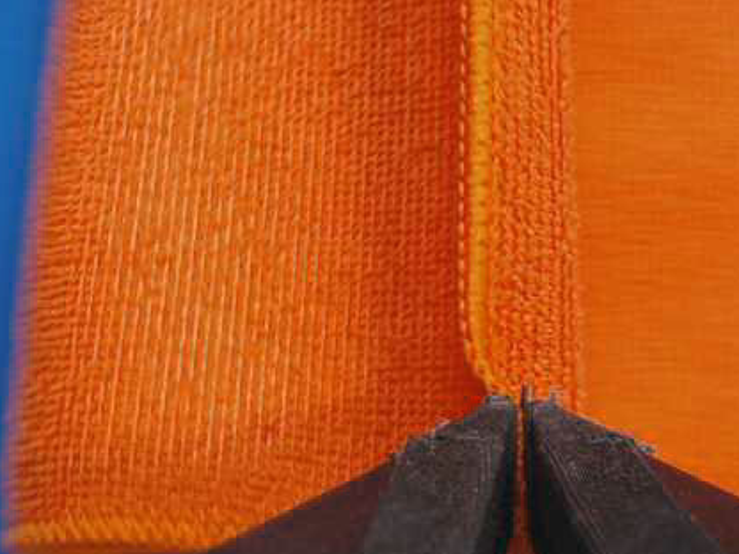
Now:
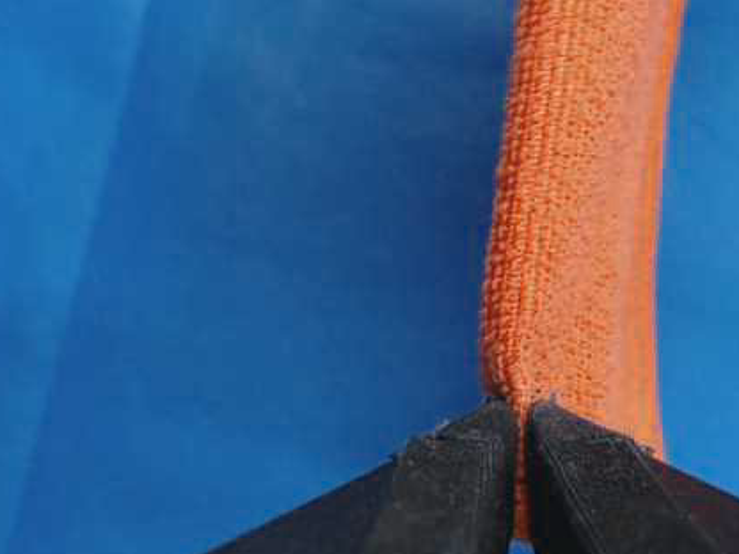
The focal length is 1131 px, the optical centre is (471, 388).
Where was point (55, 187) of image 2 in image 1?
out of view
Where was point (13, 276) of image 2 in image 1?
out of view
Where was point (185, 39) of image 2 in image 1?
out of view
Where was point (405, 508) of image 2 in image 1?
on the gripper
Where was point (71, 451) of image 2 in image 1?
out of view
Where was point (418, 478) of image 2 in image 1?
on the gripper
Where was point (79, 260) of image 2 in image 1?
out of view
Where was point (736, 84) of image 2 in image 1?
out of view
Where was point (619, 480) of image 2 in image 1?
on the gripper
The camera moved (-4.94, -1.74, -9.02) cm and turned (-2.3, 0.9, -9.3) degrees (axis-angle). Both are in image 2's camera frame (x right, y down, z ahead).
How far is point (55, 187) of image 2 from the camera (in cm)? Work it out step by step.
Match in image 1: out of view, so can't triangulate
Depth by eye: about 30.4 cm
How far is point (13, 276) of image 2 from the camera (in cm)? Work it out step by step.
Match in image 1: out of view, so can't triangulate
Depth by eye: about 29.8 cm
